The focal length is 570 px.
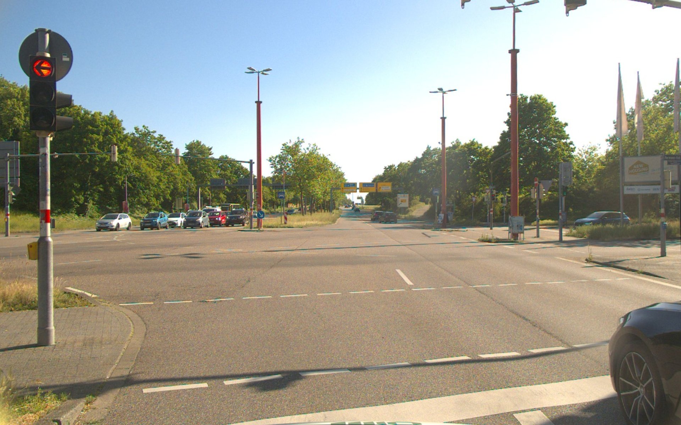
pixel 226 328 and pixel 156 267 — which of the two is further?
pixel 156 267

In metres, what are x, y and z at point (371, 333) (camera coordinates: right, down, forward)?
(0.34, 1.58, 7.62)

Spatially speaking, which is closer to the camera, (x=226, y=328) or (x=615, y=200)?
(x=226, y=328)

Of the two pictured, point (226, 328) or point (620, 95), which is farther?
point (620, 95)

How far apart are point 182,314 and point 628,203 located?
68.8 meters

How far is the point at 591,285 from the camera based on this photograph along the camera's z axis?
12.4 metres

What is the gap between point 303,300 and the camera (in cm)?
1013

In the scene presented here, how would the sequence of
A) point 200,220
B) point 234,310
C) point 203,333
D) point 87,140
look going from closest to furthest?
1. point 203,333
2. point 234,310
3. point 200,220
4. point 87,140

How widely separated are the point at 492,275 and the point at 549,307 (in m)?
4.53

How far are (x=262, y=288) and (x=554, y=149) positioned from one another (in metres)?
57.5

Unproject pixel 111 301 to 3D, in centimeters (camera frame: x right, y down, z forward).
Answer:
(-413, 155, 1006)

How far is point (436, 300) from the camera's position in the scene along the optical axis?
10219 millimetres

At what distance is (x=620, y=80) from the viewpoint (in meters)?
35.1

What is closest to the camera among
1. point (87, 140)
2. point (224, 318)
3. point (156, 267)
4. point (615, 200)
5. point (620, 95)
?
point (224, 318)

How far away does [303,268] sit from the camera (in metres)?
15.4

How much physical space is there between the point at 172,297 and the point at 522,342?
6.35 metres

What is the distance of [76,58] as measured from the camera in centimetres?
672

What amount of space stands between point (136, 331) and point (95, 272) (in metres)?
7.71

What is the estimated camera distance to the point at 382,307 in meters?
9.50

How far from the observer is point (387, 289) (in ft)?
37.8

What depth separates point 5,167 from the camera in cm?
4112

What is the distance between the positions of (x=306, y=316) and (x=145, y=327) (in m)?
2.31

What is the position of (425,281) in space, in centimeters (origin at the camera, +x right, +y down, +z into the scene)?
(179, 155, 1295)
